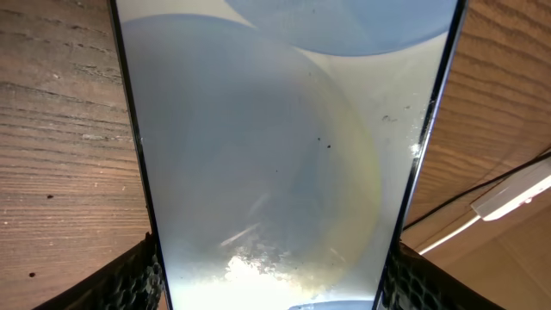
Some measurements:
Sideways adjustment for the phone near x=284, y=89 in centimetres? Answer in JSON. Positive means right.
=> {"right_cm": 0.3}
Point the gripper at the phone: going by the camera picture, up or down? Answer in JSON.
=> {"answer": "up"}
